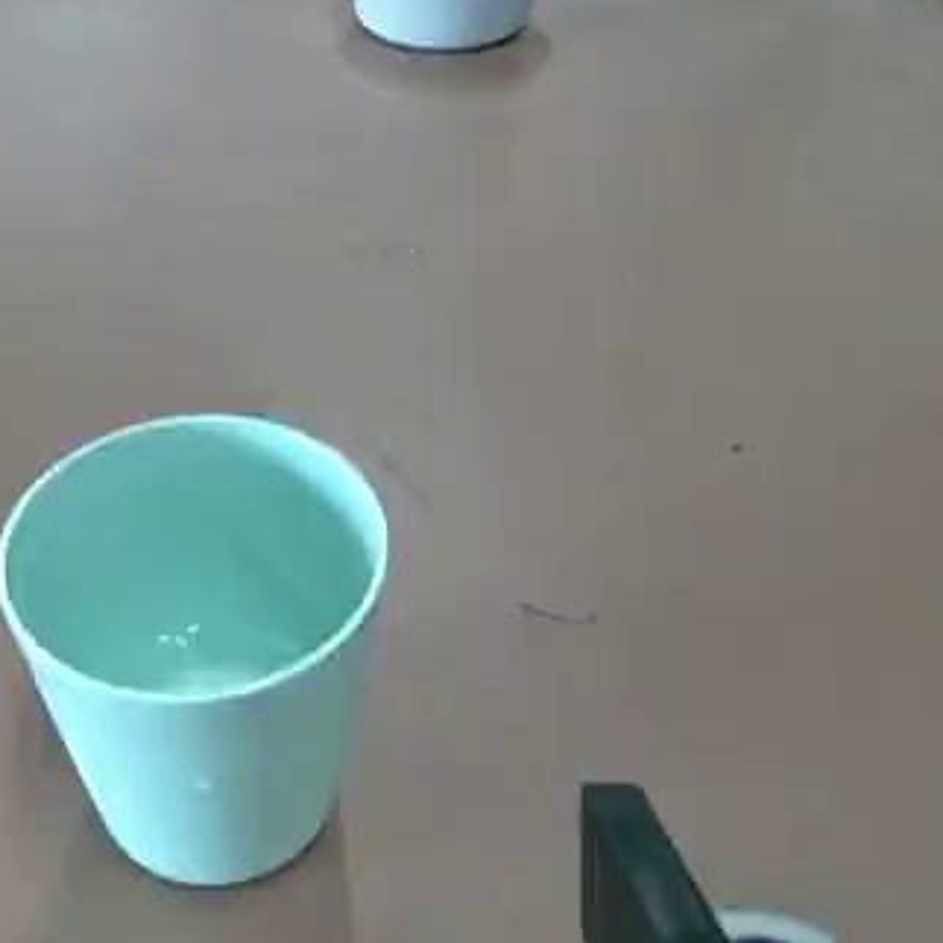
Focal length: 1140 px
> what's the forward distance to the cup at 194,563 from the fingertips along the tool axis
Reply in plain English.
About 11.7 cm along the axis.
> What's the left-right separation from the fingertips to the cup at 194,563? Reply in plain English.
Something like 2.2 cm left.
